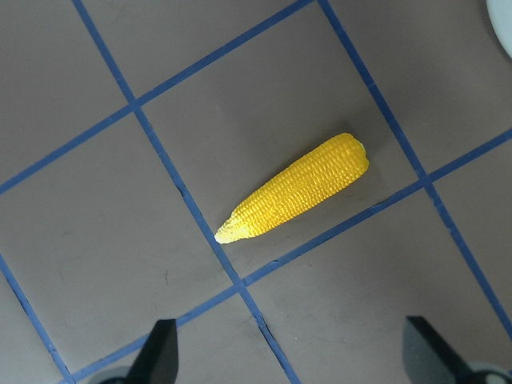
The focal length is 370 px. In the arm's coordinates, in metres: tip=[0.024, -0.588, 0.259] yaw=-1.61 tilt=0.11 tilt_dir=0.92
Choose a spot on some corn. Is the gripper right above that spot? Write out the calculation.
Corn: pixel (337, 163)
Spot straight below the gripper: (289, 234)
Offset right in the image ~ 0.047 m
Offset up in the image ~ 0.078 m
Image right, in the arm's axes = (cos(yaw), sin(yaw)) = (cos(-1.61), sin(-1.61)) = (-0.039, -0.999)
Image up, in the arm's axes = (-sin(yaw), cos(yaw)) = (0.999, -0.039)
Move = offset right * image right + offset up * image up = 0.047 * (-0.039, -0.999) + 0.078 * (0.999, -0.039) = (0.076, -0.050) m
New position = tip + move = (0.024, -0.588) + (0.076, -0.050) = (0.100, -0.638) m
Distance to move = sqrt(0.076**2 + (-0.050)**2) = 0.091 m
Lined up (within 0.02 m)? 0.091 >= 0.02, so no
